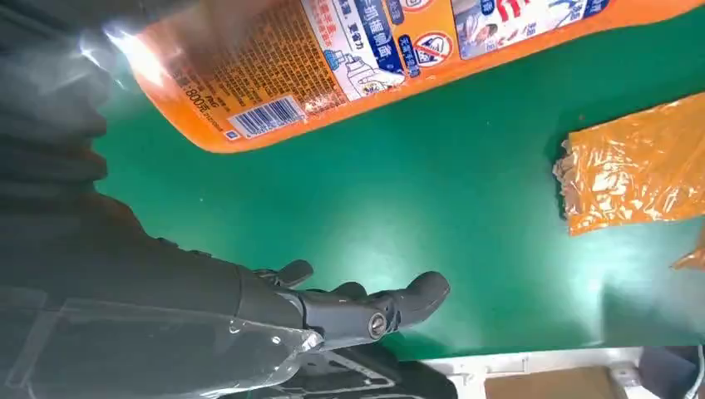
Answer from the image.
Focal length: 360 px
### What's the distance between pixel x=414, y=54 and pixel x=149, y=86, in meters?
0.110 meters

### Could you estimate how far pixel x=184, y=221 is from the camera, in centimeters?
35.1 centimeters

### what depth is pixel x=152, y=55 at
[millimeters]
139 millimeters

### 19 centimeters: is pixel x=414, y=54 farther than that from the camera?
nope

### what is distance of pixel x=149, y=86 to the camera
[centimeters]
14.9 centimeters

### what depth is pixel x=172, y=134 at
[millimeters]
264 millimeters

